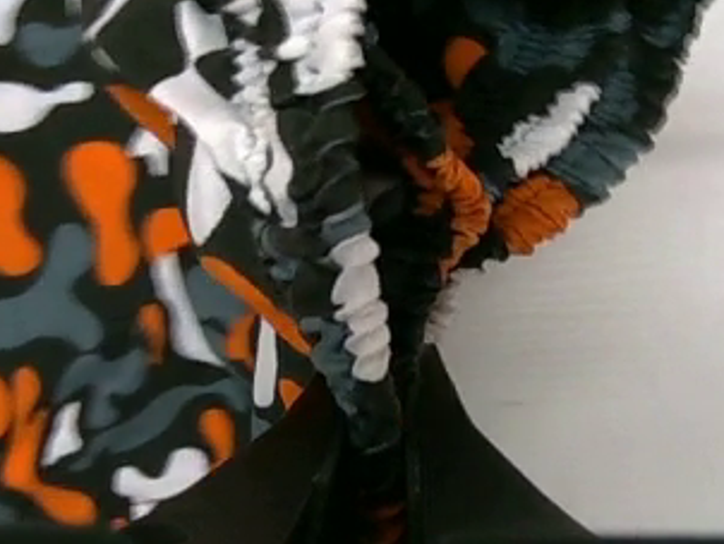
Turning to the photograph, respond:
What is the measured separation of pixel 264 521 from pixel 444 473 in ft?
0.066

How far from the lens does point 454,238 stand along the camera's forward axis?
0.361 feet

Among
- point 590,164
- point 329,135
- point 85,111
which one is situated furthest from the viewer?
point 85,111

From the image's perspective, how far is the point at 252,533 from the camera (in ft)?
0.258

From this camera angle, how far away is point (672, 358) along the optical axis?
0.349m

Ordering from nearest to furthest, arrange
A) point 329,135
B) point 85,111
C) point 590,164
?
point 329,135, point 590,164, point 85,111

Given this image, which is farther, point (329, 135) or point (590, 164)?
point (590, 164)

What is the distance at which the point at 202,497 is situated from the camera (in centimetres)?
8.9

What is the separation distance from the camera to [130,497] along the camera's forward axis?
373mm

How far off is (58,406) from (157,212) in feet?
0.282

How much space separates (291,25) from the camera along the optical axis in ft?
0.302

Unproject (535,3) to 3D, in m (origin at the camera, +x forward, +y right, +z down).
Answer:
(0.117, 0.022, -0.034)

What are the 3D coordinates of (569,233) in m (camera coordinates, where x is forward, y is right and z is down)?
(0.342, 0.077, -0.014)

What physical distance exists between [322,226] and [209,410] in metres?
0.280

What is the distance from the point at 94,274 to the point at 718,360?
237mm

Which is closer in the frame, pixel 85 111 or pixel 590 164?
pixel 590 164

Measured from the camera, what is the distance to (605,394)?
1.160 feet

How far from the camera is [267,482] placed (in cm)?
9.2

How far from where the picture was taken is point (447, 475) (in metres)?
0.093

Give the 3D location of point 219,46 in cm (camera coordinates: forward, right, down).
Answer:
(9.7, -1.4, -2.3)

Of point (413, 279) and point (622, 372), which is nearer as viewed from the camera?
point (413, 279)

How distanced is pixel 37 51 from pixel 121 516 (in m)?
0.179

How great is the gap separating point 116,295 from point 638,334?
197 mm
